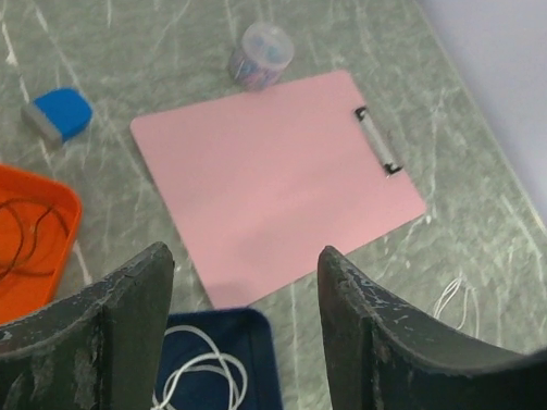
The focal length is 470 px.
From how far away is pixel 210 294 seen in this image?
440mm

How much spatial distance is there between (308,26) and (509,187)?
37.1 cm

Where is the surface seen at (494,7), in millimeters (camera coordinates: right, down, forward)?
(336, -301, 710)

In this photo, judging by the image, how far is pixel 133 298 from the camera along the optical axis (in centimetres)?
10.3

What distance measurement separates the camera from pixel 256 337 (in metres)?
0.43

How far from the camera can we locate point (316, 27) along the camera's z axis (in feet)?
2.10

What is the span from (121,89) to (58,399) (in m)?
0.46

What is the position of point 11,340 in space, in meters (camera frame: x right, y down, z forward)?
(-0.040, 0.021, 0.071)

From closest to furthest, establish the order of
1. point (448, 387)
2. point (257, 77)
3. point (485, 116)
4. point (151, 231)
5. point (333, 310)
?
1. point (448, 387)
2. point (333, 310)
3. point (151, 231)
4. point (257, 77)
5. point (485, 116)

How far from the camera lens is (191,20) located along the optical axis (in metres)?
0.55

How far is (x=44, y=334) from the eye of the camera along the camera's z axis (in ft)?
0.25

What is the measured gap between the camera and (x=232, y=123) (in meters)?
0.52

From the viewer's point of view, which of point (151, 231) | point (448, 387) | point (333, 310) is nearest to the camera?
point (448, 387)

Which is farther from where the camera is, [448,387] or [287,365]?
[287,365]

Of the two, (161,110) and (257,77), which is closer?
(161,110)

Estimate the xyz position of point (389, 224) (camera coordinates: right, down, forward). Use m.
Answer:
(0.139, 0.023, 0.565)

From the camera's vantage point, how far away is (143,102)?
485mm

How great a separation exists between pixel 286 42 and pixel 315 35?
0.12 m

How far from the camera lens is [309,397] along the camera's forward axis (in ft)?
1.47

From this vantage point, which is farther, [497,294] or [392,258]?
[497,294]

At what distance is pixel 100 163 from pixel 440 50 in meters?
0.56

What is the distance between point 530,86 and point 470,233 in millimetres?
260

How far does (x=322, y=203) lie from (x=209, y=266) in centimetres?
15.6
